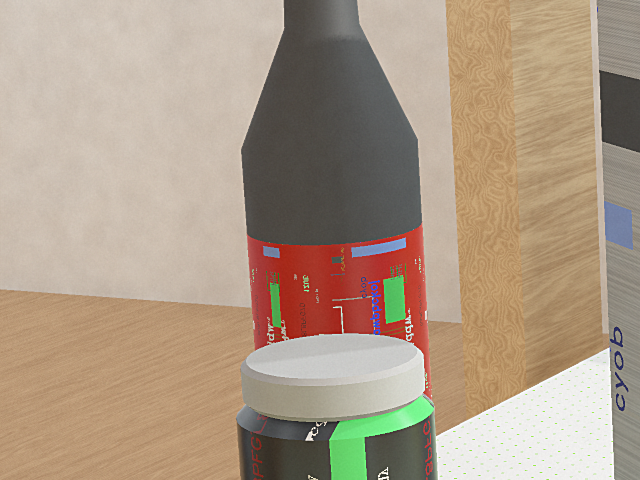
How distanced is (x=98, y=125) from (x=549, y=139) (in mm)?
1610

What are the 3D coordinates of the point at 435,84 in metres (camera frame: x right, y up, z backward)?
(0.224, 0.302, -4.351)

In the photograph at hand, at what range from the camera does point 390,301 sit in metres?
0.94

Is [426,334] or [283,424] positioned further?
[426,334]

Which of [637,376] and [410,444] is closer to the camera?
[410,444]

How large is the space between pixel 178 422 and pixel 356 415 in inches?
123.74

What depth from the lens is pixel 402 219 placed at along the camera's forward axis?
94.2cm

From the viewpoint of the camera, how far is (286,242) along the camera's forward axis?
3.074ft

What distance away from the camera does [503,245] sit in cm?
335.4

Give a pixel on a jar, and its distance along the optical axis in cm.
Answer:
(336, 411), 74.6 cm

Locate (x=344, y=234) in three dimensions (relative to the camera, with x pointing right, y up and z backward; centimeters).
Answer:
(1.0, 0.2, -93.0)

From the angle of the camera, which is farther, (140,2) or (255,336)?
(140,2)

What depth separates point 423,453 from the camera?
0.76 metres

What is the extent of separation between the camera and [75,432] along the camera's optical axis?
12.625 ft

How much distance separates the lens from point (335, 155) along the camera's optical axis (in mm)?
924

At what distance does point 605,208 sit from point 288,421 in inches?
6.76

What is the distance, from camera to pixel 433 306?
445.7 centimetres

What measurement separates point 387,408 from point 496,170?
2.60 meters
